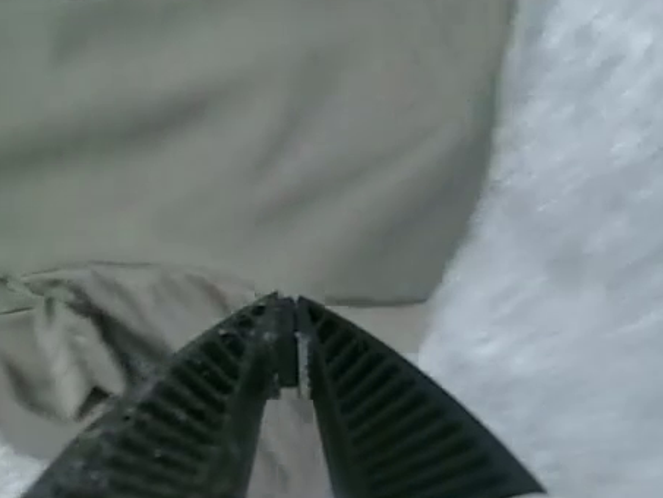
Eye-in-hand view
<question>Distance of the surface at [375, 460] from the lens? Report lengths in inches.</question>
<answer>3.6 inches.</answer>
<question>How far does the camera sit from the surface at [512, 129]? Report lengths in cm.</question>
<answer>20.5 centimeters.</answer>
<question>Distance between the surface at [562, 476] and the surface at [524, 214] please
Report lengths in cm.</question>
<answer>10.8 centimeters.</answer>
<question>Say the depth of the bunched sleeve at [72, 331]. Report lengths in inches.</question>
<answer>8.7 inches.</answer>
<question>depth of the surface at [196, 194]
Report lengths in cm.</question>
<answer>20.8 centimeters.</answer>
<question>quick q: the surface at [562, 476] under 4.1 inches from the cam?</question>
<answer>No.</answer>
